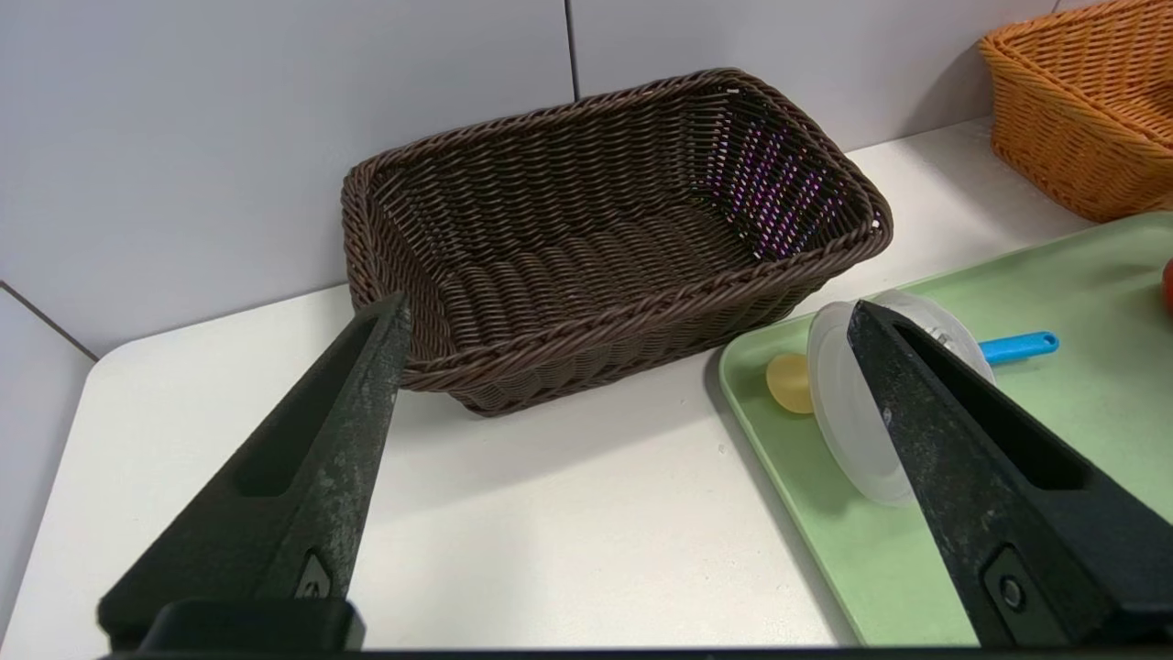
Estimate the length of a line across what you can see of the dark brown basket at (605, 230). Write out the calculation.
Actual size ≈ 18.9 cm
Opposite edges: (575, 103), (653, 366)
Size in pixels = sqrt((653 - 575)^2 + (366 - 103)^2) = 274 px
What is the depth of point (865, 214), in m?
0.328
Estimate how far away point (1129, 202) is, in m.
0.420
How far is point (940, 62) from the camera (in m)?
0.484
